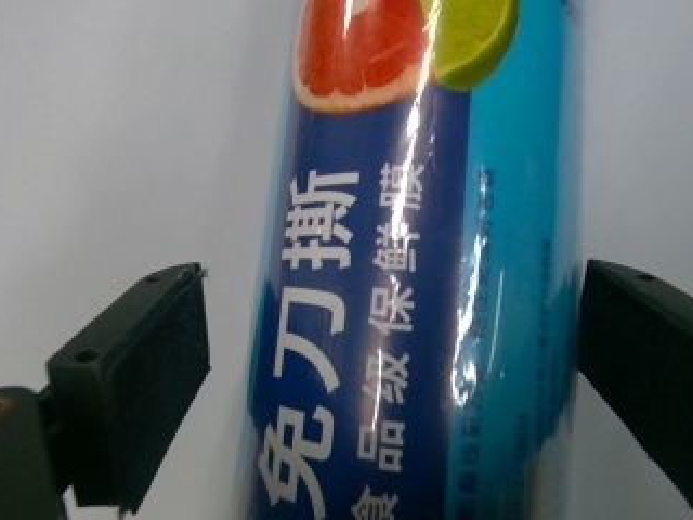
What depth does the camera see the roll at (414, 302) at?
Depth: 6.7cm.
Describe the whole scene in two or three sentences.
A glossy cylindrical package in dark and light blue lies on a plain, pale surface. It has white Chinese characters along its length and images of cut citrus fruit near the top of the view. Black gripper fingers are visible on the left and right sides.
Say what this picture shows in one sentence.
A blue, shiny roll-shaped package with Chinese writing and pictures of citrus fruit lies on a pale surface between two black gripper fingers.
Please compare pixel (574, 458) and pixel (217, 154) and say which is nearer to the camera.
Pixel (574, 458) is nearer.
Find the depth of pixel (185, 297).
The depth is 8.4cm.
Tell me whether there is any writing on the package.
Yes, there is.
